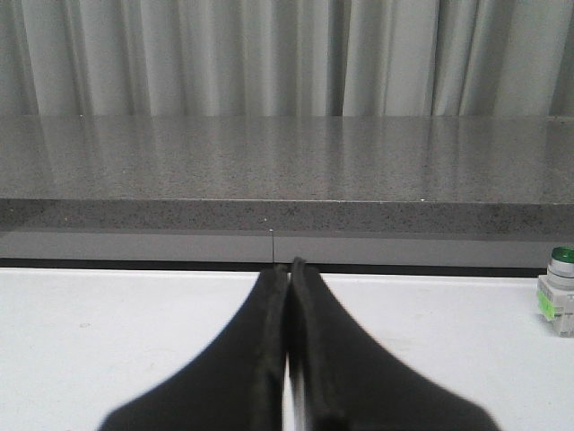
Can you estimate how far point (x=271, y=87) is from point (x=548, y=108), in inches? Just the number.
26.5
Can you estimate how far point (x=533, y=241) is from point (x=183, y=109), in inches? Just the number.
36.1
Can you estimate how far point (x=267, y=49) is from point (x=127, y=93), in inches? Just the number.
16.2
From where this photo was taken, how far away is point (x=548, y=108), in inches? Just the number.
42.2
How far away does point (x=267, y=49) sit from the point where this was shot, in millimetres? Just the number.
1058
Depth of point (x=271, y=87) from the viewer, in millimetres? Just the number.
1090
